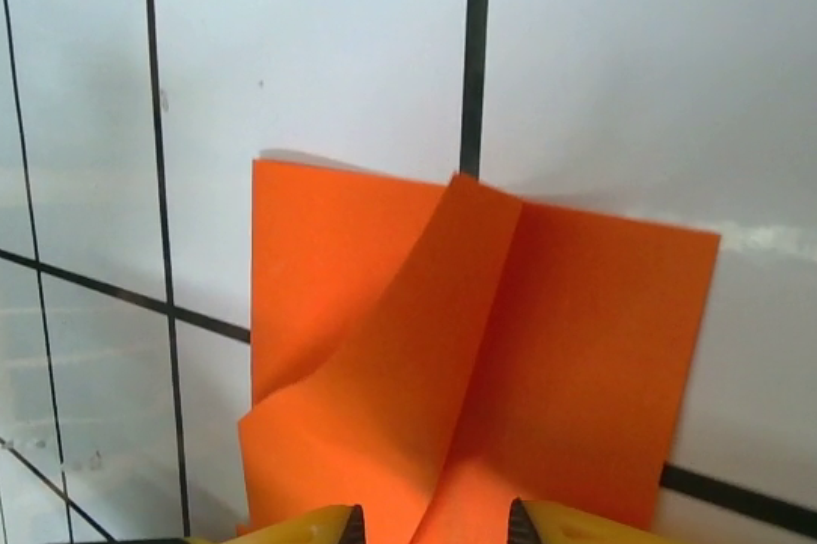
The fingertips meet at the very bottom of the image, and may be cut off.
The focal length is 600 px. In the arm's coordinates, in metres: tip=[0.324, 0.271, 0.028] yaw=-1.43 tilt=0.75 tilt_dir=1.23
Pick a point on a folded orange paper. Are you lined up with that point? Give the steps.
Folded orange paper: at (546, 353)
Going straight down, the gripper lands at: (491, 500)
Error right in the image: about 0.011 m
Error up in the image: about 0.028 m
Image right, in the arm's axes = (cos(yaw), sin(yaw)) = (cos(-1.43), sin(-1.43)) = (0.140, -0.990)
Image up, in the arm's axes = (-sin(yaw), cos(yaw)) = (0.990, 0.140)
Move = error right * image right + error up * image up = 0.011 * (0.140, -0.990) + 0.028 * (0.990, 0.140) = (0.029, -0.007) m
Target = tip + move = (0.324, 0.271) + (0.029, -0.007) = (0.353, 0.264) m
Distance to move = sqrt(0.029^2 + (-0.007)^2) = 0.030 m
Lined up (within 0.02 m)? 0.030 >= 0.02, so no
